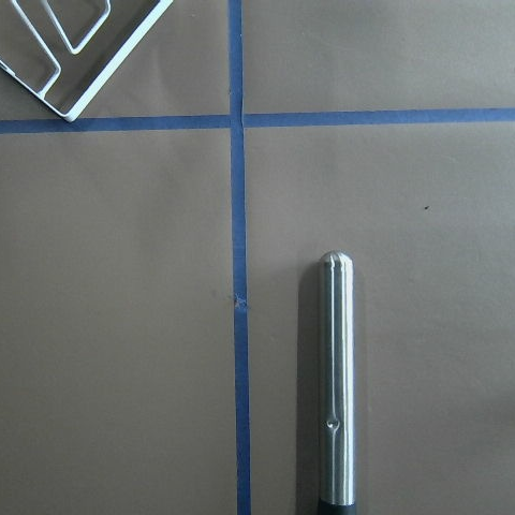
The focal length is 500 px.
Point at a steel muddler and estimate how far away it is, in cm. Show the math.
Location: (337, 387)
Opposite edges: (320, 383), (353, 383)
Size in pixels = 353 − 320 = 33 px
Actual size ≈ 2.3 cm
Depth = focal length × actual size / size in pixels = 500 × 2.3 / 33 = 34.8 cm
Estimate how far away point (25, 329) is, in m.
0.36
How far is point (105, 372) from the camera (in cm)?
36.4
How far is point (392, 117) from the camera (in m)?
0.36
